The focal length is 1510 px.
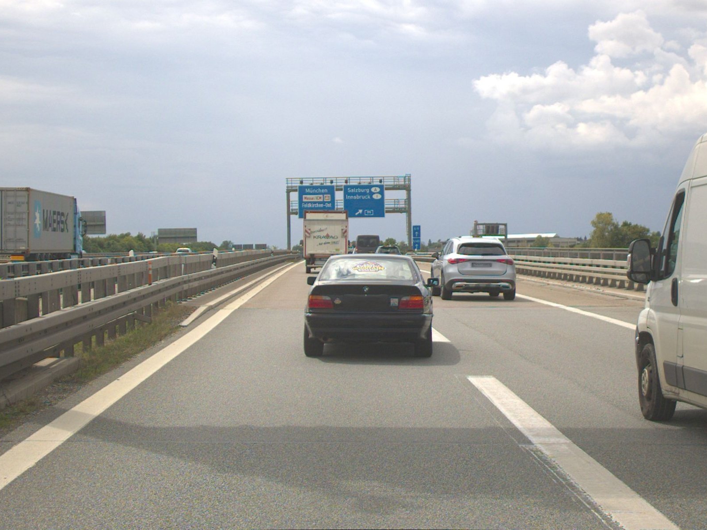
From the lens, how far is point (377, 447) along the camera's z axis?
37.2ft

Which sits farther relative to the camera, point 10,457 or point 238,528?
point 10,457

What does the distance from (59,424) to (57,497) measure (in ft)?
11.6

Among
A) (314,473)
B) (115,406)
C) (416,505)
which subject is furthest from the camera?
(115,406)

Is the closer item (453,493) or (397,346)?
(453,493)

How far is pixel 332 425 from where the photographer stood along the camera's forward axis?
41.2 ft

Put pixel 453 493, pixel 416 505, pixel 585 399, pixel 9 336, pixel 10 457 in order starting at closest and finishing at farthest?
pixel 416 505 → pixel 453 493 → pixel 10 457 → pixel 9 336 → pixel 585 399

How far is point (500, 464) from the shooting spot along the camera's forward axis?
34.3 ft

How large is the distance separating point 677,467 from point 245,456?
303 centimetres

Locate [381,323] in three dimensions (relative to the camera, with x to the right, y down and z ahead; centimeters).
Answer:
(33, 69, 1795)

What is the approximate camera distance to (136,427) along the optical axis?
489 inches

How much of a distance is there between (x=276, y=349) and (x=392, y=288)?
3746 millimetres

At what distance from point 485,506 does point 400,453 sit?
221 cm

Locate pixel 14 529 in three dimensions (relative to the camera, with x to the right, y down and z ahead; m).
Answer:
(-1.78, 1.38, 7.98)

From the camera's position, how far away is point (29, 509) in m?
8.68

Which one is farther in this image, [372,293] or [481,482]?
[372,293]

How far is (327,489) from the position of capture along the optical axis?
30.8 feet

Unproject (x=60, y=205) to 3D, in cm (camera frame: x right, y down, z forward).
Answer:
(-1368, -276, 7084)

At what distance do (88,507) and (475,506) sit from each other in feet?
7.30

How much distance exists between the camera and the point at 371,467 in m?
10.3

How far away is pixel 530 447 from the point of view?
1145 cm

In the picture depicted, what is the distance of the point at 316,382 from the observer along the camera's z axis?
1630cm

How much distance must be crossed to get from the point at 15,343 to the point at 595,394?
5.91m
